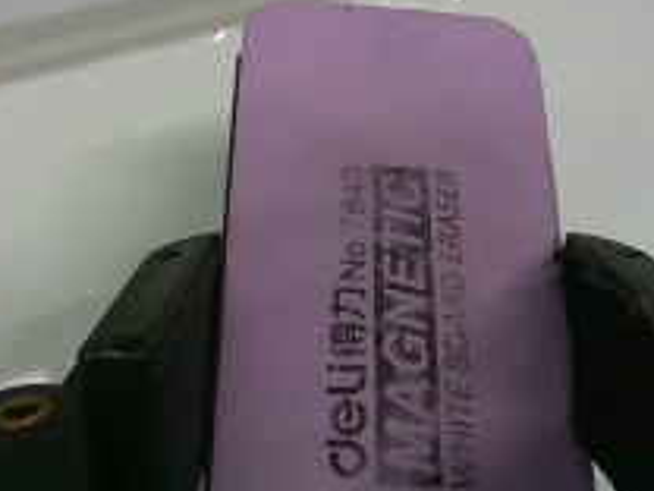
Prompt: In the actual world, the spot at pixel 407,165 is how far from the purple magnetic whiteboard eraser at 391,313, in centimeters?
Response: 2.2cm

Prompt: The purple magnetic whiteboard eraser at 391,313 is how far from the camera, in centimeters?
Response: 8.7cm

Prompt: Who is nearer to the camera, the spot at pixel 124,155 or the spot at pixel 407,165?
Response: The spot at pixel 407,165

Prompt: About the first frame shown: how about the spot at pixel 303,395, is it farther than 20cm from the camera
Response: No

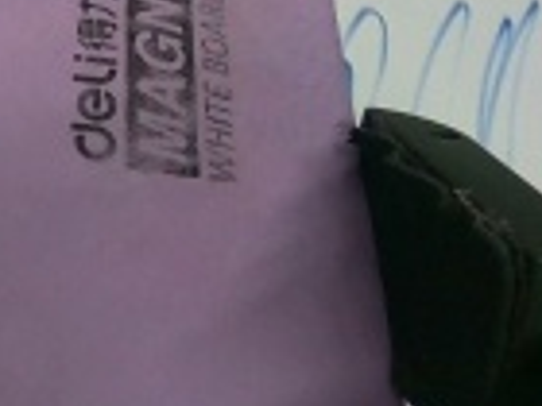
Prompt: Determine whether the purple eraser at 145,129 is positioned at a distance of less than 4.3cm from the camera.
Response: No

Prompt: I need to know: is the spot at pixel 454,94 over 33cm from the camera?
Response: No

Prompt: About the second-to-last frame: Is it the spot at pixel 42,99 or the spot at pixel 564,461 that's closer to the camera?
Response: The spot at pixel 564,461

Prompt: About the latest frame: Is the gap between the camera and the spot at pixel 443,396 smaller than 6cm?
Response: No

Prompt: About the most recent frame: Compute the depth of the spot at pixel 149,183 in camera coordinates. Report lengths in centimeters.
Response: 9.3cm

